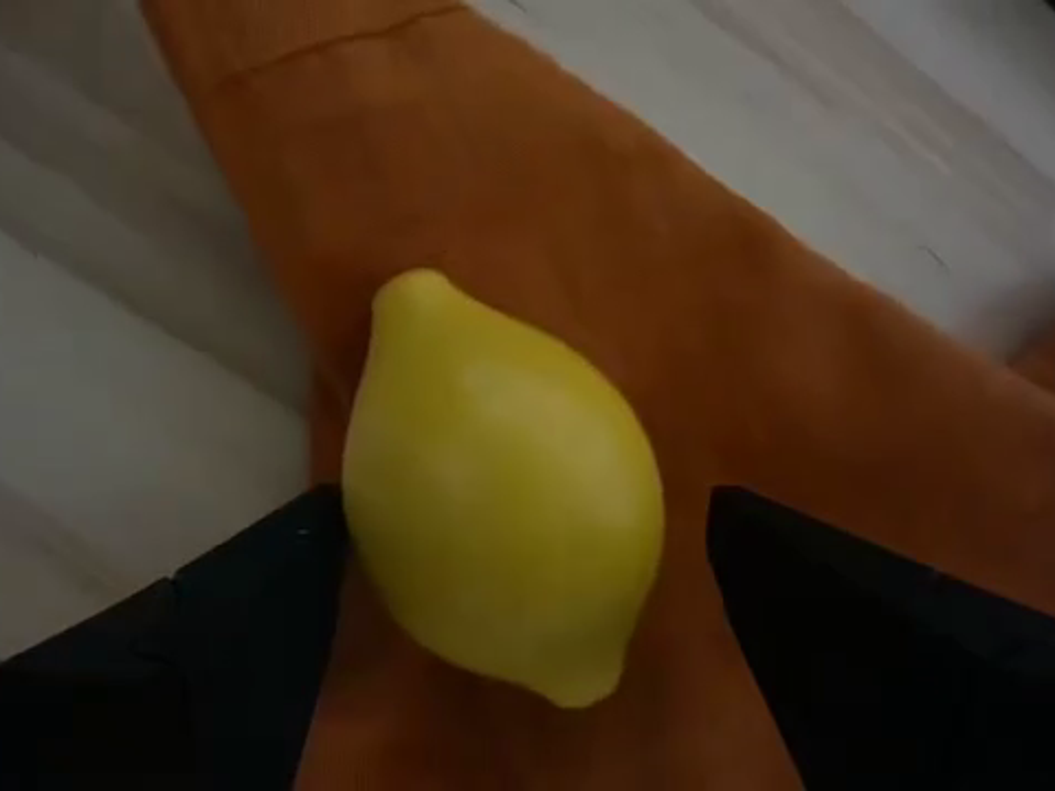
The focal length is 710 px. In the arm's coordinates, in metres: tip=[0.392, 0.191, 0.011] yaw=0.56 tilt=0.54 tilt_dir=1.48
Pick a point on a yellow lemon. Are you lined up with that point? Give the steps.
Yellow lemon: at (504, 484)
Going straight down, the gripper lands at: (529, 526)
Offset right in the picture ≈ -0.013 m
Offset up in the picture ≈ 0.007 m
Picture right, in the arm's axes = (cos(yaw), sin(yaw)) = (cos(0.56), sin(0.56)) = (0.847, 0.531)
Picture up, in the arm's axes = (-sin(yaw), cos(yaw)) = (-0.531, 0.847)
Move = offset right · picture right + offset up · picture up = -0.013 · (0.847, 0.531) + 0.007 · (-0.531, 0.847) = (-0.015, -0.001) m
Target = tip + move = (0.392, 0.191) + (-0.015, -0.001) = (0.377, 0.190) m
Length of the move = √((-0.015)² + (-0.001)²) = 0.015 m
Lined up (within 0.02 m)? 0.015 < 0.02, so yes
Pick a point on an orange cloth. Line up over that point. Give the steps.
Orange cloth: at (812, 374)
Going straight down, the gripper lands at: (529, 526)
Offset right in the picture ≈ 0.042 m
Offset up in the picture ≈ 0.023 m
Picture right, in the arm's axes = (cos(yaw), sin(yaw)) = (cos(0.56), sin(0.56)) = (0.847, 0.531)
Picture up, in the arm's axes = (-sin(yaw), cos(yaw)) = (-0.531, 0.847)
Move = offset right · picture right + offset up · picture up = 0.042 · (0.847, 0.531) + 0.023 · (-0.531, 0.847) = (0.023, 0.042) m
Target = tip + move = (0.392, 0.191) + (0.023, 0.042) = (0.415, 0.233) m
Length of the move = √(0.023² + 0.042²) = 0.048 m
Lined up before moving (within 0.02 m)? 0.048 ≥ 0.02, so no
